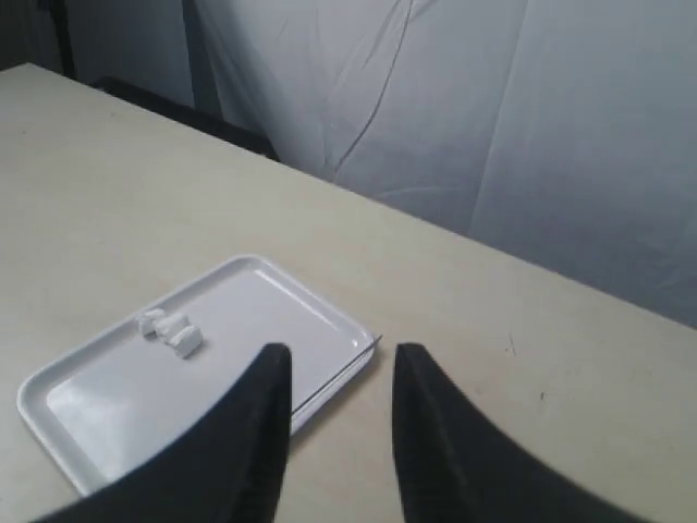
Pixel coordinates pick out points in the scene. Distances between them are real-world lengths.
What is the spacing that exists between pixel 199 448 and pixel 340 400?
0.41m

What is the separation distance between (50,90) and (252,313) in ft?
2.06

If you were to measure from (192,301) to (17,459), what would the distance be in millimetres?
195

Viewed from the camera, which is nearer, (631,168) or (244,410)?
(244,410)

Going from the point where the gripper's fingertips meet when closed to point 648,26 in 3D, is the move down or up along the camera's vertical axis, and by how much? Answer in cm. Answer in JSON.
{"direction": "up", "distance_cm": 24.9}

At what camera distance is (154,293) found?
554mm

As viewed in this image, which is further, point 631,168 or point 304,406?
point 631,168

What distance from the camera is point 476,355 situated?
0.53m

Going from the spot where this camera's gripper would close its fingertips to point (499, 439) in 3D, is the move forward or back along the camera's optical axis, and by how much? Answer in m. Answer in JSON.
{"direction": "back", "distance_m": 0.040}

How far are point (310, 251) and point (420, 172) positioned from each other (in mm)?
276

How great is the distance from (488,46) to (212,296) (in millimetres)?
443

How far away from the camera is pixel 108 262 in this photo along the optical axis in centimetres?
58.4

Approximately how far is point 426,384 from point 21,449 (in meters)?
0.43

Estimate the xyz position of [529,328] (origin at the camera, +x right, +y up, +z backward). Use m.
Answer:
(0.190, -0.094, -0.562)

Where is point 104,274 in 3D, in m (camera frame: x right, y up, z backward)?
(-0.256, -0.038, -0.570)

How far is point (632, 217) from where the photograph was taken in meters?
0.67

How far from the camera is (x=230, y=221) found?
66.0 cm

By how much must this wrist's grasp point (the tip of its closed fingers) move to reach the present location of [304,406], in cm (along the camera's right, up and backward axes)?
(-3.6, -11.2, -33.8)

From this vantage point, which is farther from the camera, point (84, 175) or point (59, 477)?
point (84, 175)

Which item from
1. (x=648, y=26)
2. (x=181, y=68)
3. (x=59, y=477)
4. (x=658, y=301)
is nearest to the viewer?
(x=59, y=477)

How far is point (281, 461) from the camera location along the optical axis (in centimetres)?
10.6

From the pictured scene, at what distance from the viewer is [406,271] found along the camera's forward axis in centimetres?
61.5

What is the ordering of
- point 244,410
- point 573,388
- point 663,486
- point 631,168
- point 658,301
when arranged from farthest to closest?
point 658,301 > point 631,168 > point 573,388 > point 663,486 > point 244,410

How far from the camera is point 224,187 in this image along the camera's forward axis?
0.72 metres

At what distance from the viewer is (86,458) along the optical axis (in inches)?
16.13

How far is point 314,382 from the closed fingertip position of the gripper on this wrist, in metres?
0.37

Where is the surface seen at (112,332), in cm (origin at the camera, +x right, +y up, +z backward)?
(-21.9, -8.8, -50.5)
